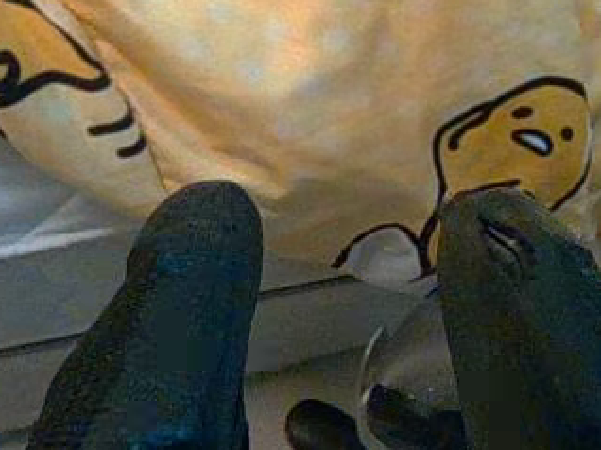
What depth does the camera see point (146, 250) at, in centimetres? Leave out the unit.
8.5
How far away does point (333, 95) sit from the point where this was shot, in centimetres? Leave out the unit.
35.6
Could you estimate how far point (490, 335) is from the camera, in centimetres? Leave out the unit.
8.2
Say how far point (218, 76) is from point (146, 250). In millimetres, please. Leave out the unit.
263
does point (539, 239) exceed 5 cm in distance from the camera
Yes.
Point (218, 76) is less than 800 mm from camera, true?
Yes.
